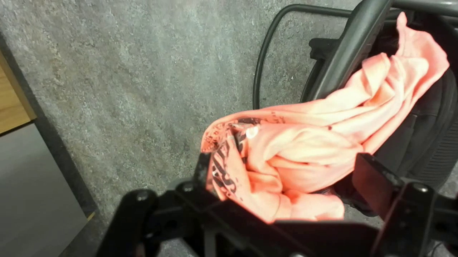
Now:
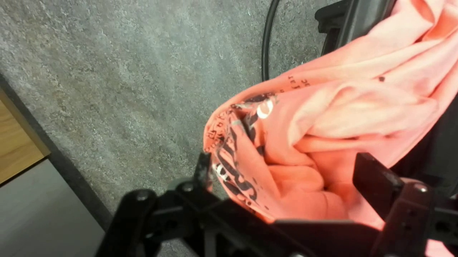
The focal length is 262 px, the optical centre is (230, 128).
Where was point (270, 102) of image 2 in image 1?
[256, 128]
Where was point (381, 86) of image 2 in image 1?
[328, 133]
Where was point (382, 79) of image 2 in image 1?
[330, 128]
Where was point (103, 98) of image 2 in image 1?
[99, 74]
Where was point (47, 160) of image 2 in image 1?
[33, 124]
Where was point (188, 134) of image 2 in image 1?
[175, 123]
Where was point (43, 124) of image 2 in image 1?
[34, 88]
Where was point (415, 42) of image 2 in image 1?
[357, 106]
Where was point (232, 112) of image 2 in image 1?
[229, 129]
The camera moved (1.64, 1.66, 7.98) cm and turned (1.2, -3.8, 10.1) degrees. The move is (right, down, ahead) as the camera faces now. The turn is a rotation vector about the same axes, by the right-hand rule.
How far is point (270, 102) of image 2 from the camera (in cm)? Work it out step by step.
Match in image 1: (256, 128)
Lens distortion: small
Corrected for the turn = (256, 128) rotated by (-1.2, 3.8, -10.1) degrees = (274, 127)
Disparity in y = 127 - 102 = 25 px
Pixels from centre = 127 - 128 = -1 px
Depth = (focal length * move down - pixels from centre * move ahead) / disparity = (262 * 1.66 - (-1) * 7.98) / 25 = (434.92 - (-7.98)) / 25 = 442.9 / 25 = 17.7 cm
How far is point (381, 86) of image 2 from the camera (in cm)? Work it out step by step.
Match in image 1: (328, 133)
Lens distortion: small
Corrected for the turn = (328, 133) rotated by (-1.2, 3.8, -10.1) degrees = (348, 119)
Disparity in x = 348 - 381 = -33 px
Pixels from centre = 348 - 230 = 118 px
Depth = (focal length * move right - pixels from centre * move ahead) / disparity = (262 * 1.64 - 118 * 7.98) / (-33) = (429.68 - 941.64) / (-33) = -511.96 / (-33) = 15.5 cm
